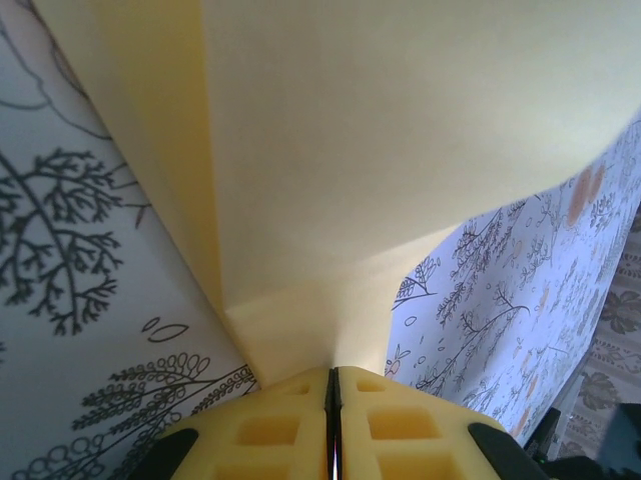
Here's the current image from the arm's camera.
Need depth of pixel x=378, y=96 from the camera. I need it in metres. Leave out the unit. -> 0.076
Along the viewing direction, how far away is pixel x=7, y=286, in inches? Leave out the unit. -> 1.7
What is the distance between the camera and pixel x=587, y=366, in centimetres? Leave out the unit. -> 59.4
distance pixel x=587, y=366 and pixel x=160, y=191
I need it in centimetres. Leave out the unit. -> 71.8
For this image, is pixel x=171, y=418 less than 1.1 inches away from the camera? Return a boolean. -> False
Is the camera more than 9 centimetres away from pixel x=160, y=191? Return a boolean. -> False
